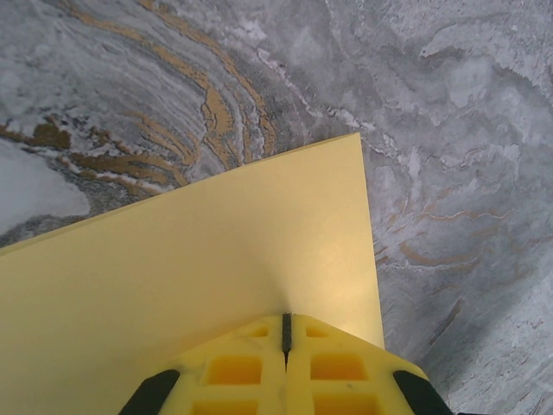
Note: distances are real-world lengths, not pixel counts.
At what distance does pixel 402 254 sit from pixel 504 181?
6.3 centimetres

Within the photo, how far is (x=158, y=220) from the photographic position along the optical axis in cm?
7.2

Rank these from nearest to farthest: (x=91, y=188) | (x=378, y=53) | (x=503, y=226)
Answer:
(x=91, y=188)
(x=378, y=53)
(x=503, y=226)

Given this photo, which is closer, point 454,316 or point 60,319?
point 60,319

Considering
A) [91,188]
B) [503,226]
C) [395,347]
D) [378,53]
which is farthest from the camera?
[503,226]

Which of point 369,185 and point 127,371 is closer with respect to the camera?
point 127,371

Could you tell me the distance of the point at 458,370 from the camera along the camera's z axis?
0.497ft

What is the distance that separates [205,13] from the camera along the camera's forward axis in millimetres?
69

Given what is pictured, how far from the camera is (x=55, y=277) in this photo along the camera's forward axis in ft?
0.211

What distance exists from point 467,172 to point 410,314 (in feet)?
0.187

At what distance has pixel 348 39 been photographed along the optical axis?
0.288ft

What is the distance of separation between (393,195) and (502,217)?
0.071 meters

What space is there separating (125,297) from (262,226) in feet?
0.112

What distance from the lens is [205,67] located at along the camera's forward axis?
0.233 ft

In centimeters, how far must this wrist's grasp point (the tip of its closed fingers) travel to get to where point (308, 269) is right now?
1.9

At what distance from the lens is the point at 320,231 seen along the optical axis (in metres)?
0.093

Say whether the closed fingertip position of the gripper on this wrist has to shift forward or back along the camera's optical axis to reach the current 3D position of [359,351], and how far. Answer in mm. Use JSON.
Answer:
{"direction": "back", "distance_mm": 23}

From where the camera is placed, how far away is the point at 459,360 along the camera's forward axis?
0.150 metres

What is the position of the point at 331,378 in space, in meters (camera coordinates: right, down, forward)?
(0.011, 0.036, 0.072)

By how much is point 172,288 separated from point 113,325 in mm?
14

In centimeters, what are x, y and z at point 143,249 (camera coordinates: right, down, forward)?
(-2.9, 0.9, 7.1)

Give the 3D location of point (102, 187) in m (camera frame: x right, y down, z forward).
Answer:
(-0.035, -0.004, 0.065)

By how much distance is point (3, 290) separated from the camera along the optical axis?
0.199ft

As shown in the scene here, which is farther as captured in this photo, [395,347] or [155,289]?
[395,347]

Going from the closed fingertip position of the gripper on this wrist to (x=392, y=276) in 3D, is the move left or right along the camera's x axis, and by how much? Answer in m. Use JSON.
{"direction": "right", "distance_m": 0.037}

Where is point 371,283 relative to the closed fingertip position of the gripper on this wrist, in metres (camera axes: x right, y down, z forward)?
(0.028, -0.011, 0.015)

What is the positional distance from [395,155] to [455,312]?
0.079m
